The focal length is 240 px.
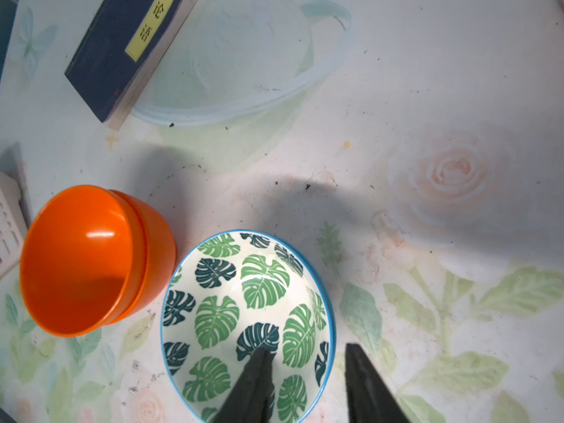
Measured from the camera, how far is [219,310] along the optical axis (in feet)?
0.686

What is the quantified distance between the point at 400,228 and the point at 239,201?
15.0 centimetres

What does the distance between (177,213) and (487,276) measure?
28.7cm

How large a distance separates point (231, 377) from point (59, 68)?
46.9 cm

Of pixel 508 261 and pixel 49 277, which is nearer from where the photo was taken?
pixel 508 261

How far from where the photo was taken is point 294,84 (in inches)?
9.13

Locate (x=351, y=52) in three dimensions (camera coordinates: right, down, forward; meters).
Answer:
(0.064, -0.134, 0.214)

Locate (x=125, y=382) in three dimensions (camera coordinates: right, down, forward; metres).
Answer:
(-0.174, 0.179, 0.275)

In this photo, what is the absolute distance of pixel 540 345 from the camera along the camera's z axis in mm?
146

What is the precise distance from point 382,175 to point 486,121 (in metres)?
0.083

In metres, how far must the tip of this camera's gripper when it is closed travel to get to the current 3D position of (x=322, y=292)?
0.050

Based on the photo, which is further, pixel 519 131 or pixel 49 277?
pixel 49 277

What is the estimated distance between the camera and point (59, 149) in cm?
35.9

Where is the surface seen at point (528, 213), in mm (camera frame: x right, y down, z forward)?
(175, 1, 155)

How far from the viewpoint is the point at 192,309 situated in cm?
19.7

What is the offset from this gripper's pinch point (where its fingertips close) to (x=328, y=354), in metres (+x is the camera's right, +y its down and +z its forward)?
(0.016, 0.028, 0.048)

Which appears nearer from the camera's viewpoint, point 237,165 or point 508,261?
point 508,261

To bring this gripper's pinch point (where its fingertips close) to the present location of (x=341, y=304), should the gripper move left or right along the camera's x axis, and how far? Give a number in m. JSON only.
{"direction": "right", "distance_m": 0.039}

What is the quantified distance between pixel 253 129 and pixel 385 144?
0.418ft

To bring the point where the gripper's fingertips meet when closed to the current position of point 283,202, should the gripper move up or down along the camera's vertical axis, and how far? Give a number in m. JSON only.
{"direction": "up", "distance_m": 0.061}

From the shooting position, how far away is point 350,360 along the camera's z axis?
0.082 meters

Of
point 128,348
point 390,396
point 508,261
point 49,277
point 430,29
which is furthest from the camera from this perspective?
point 128,348

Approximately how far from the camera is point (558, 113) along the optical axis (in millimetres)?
154

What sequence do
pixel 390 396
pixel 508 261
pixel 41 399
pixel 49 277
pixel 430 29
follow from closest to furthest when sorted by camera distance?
pixel 390 396 → pixel 508 261 → pixel 430 29 → pixel 49 277 → pixel 41 399

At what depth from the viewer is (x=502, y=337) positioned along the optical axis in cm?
15.4

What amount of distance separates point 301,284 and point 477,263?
0.134 m

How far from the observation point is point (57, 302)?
0.719 feet
